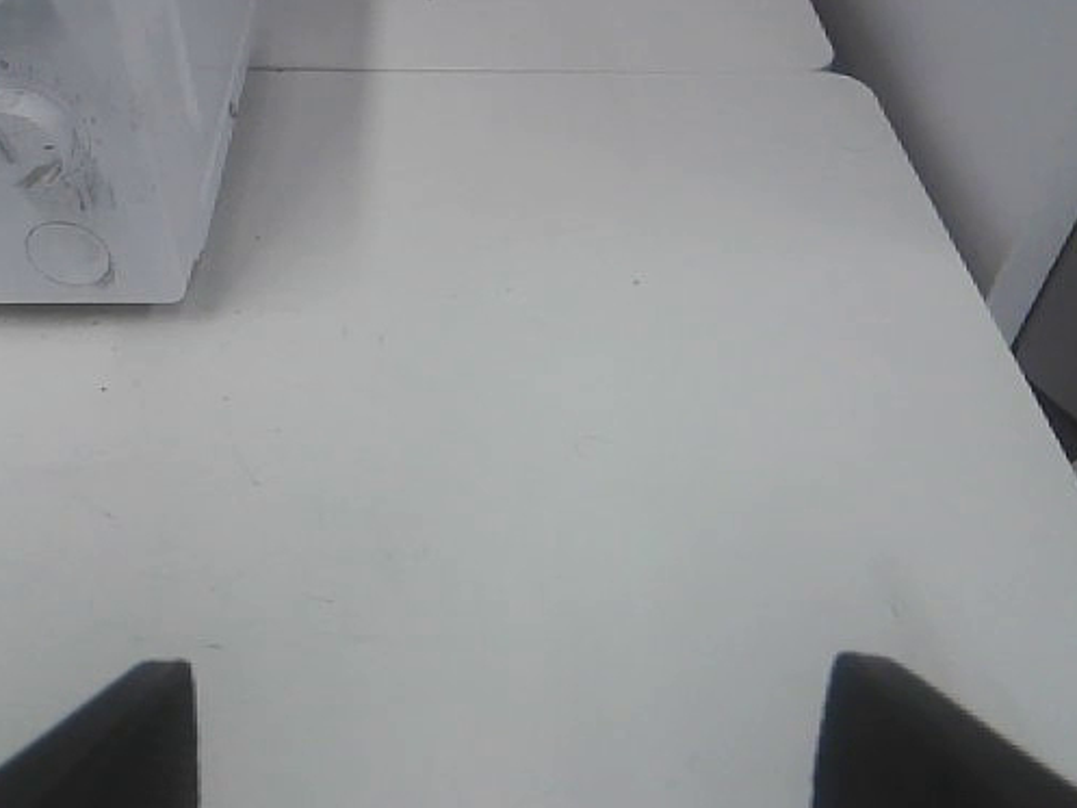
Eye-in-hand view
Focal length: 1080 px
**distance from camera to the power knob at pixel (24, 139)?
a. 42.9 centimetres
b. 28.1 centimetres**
a

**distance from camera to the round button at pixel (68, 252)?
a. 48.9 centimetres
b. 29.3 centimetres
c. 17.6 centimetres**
a

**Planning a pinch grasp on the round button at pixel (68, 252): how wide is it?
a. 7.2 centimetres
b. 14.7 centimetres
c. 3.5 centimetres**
c

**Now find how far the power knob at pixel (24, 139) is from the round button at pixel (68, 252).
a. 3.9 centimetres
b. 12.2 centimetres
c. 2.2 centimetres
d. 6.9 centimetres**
d

